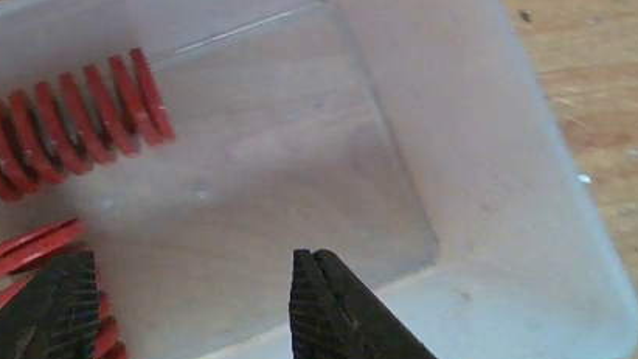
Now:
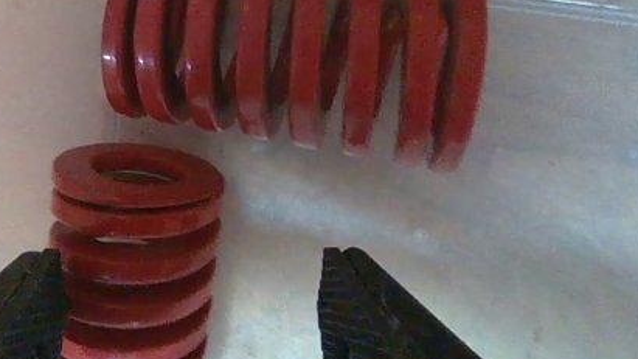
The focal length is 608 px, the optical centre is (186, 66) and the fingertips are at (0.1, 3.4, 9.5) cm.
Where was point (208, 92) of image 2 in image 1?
[47, 161]
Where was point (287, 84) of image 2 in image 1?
[81, 139]
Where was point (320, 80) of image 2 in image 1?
[96, 130]
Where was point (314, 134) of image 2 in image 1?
[109, 158]
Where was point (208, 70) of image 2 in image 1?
[41, 151]
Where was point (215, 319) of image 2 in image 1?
[115, 309]
